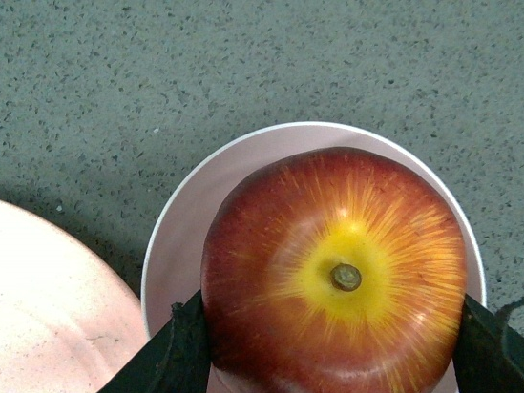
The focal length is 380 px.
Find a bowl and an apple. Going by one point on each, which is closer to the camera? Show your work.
Bowl: pixel (171, 272), depth: about 13.2 cm
Apple: pixel (334, 274), depth: about 8.4 cm
Compare the depths: 8.4 < 13.2
Answer: apple
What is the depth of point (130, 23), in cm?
19.0
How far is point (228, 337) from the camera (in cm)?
8.6
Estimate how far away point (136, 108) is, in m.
0.181
